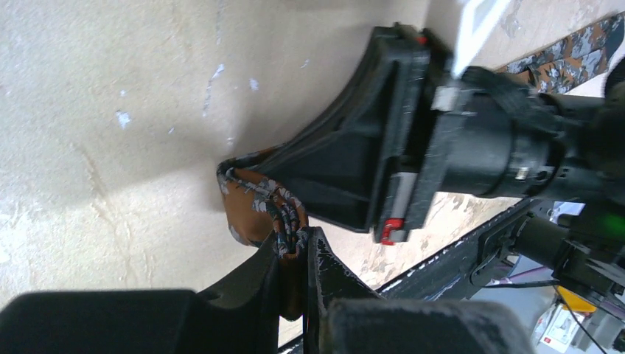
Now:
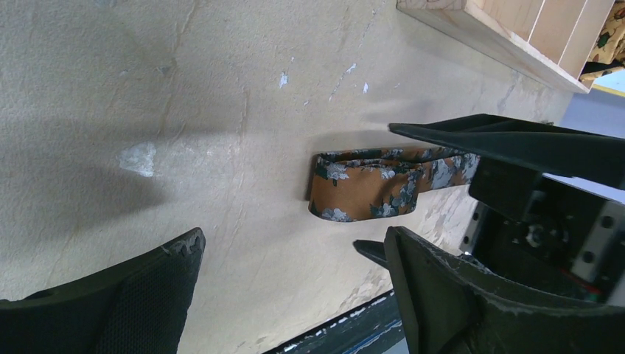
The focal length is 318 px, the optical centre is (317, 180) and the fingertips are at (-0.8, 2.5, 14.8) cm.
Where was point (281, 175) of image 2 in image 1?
[179, 209]
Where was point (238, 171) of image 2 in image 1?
[118, 223]
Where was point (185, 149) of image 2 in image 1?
[35, 224]
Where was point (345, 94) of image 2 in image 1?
[225, 102]
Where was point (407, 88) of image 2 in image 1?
[325, 60]
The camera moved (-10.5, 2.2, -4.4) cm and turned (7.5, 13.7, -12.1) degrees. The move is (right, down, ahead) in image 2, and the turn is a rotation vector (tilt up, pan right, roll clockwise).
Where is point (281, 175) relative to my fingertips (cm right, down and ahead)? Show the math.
Same point in image 1: (179, 209)
Lens distortion: small
Without the rotation = (179, 209) rotated by (-7.5, -13.7, 12.1) degrees = (65, 215)
Parallax in x = 65 - 281 = -216 px
Pixels from centre = 65 - 317 = -252 px
Depth = (focal length * move right - pixels from centre * move ahead) / parallax = (318 * (-10.5) - (-252) * (-4.4)) / (-216) = (-3339 - 1108.8) / (-216) = -4447.8 / (-216) = 20.6 cm
Right of the camera = (x - centre x) * depth / focal length = (281 - 317) * 20.6 / 318 = -2.3 cm
Down from the camera = (y - centre y) * depth / focal length = (175 - 180) * 20.6 / 318 = -0.3 cm
Offset = (right, down, depth) - fingertips = (-2.3, -0.3, 20.6) - (-0.8, 2.5, 14.8) = (-1.5, -2.8, 5.8) cm
Between the fingers? no
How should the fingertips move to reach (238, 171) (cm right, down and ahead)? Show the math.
Same point in image 1: (118, 223)
Lens distortion: small
Without the rotation = (118, 223) rotated by (-7.5, -13.7, 12.1) degrees = (-26, 218)
Parallax in x = -26 - 238 = -264 px
Pixels from centre = -26 - 317 = -343 px
Depth = (focal length * move right - pixels from centre * move ahead) / parallax = (318 * (-10.5) - (-343) * (-4.4)) / (-264) = (-3339 - 1509.2) / (-264) = -4848.2 / (-264) = 18.4 cm
Right of the camera = (x - centre x) * depth / focal length = (238 - 317) * 18.4 / 318 = -4.6 cm
Down from the camera = (y - centre y) * depth / focal length = (171 - 180) * 18.4 / 318 = -0.5 cm
Offset = (right, down, depth) - fingertips = (-4.6, -0.5, 18.4) - (-0.8, 2.5, 14.8) = (-3.8, -3.0, 3.6) cm
Between the fingers? no
